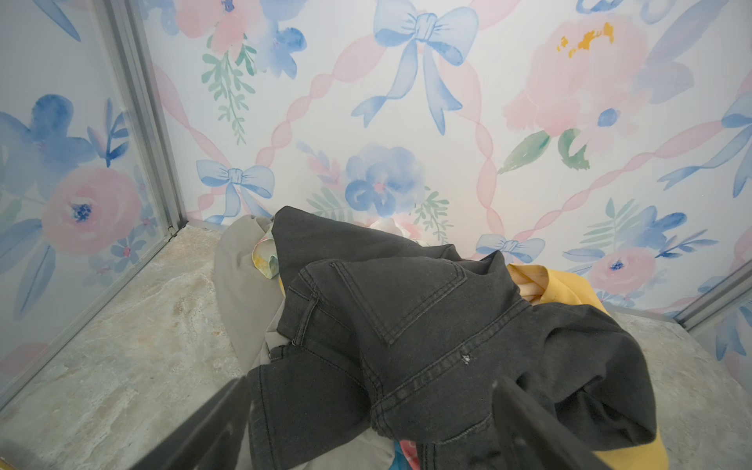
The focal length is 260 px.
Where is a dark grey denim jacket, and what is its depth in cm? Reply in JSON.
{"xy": [406, 325], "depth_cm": 24.4}
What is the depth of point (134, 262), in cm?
47.1
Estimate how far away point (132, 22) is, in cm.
35.6
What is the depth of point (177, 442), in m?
0.064
